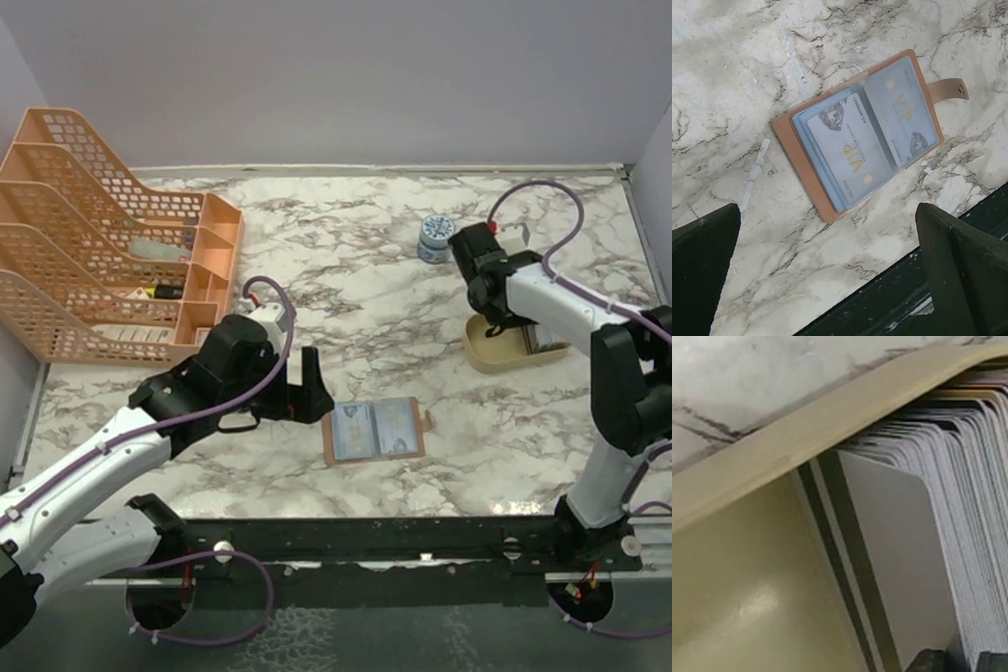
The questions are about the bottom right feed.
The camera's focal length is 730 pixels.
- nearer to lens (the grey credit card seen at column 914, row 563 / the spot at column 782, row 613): The grey credit card seen at column 914, row 563
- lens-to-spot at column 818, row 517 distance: 182 mm
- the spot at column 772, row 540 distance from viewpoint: 194 mm
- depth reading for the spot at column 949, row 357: 165 mm
